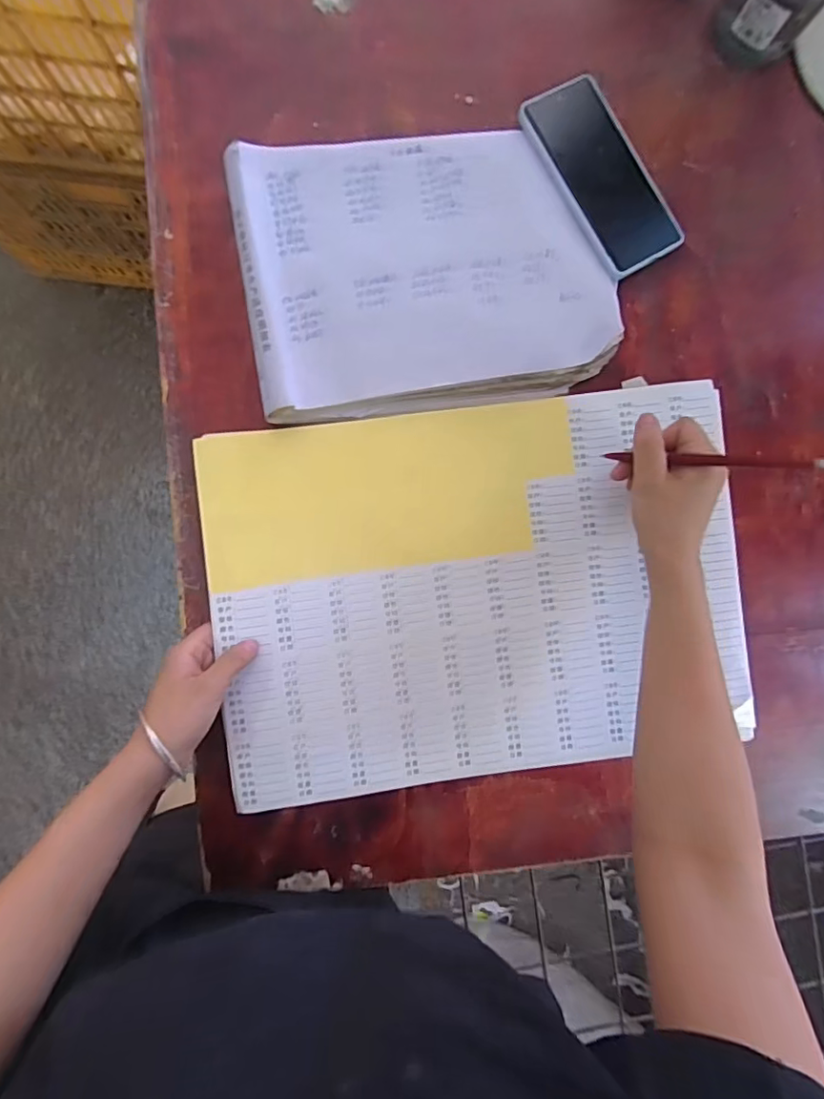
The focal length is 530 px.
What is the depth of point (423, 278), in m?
0.426
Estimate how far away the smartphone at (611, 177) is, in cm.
45.3
